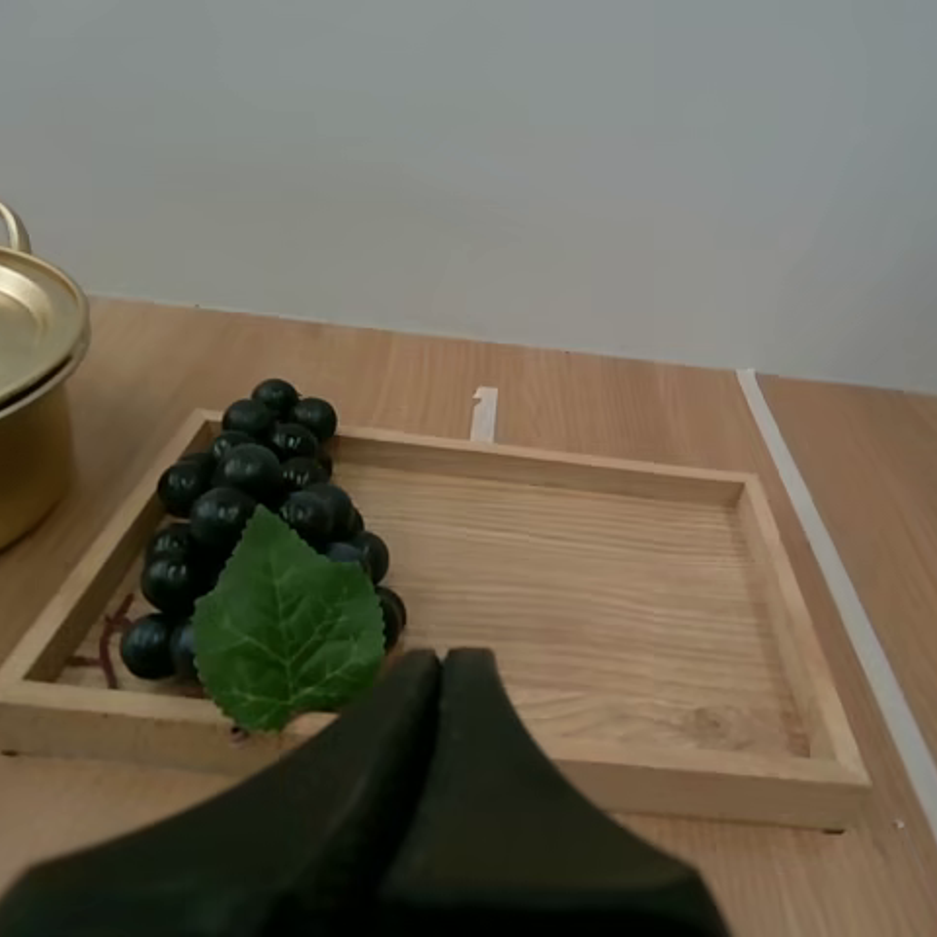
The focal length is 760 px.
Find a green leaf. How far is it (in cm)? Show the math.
Pixel: (287, 625)
Edge pixels: (235, 720), (335, 562)
Span in the image = √((335 − 235)² + (720 − 562)²) = 187 px
Actual span ≈ 5.1 cm
Depth = focal length × actual span ÷ span in the image = 760 × 5.1 ÷ 187 = 20.7 cm
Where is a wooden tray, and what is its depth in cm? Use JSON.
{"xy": [631, 594], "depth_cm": 30.2}
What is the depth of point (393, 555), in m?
0.304
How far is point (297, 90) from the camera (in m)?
0.398
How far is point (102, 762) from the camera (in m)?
0.227
